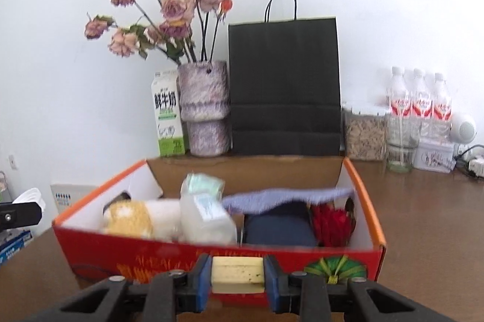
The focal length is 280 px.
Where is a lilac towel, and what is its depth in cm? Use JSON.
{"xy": [285, 197], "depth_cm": 28.3}
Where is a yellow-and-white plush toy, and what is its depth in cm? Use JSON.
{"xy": [130, 219], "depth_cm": 30.3}
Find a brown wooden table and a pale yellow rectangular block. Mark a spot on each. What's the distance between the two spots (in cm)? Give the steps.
Brown wooden table: at (459, 243), depth: about 27.7 cm
Pale yellow rectangular block: at (237, 271), depth: about 12.8 cm
Offset in the image plane: about 30.0 cm
Depth offset = 27.7 - 12.8 = 14.9 cm
Straight-line distance = sqrt(offset in the image plane^2 + depth offset^2) = sqrt(30.0^2 + 14.9^2) = 33.5 cm
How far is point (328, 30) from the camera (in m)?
0.493
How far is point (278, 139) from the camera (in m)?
0.635
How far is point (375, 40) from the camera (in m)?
0.558
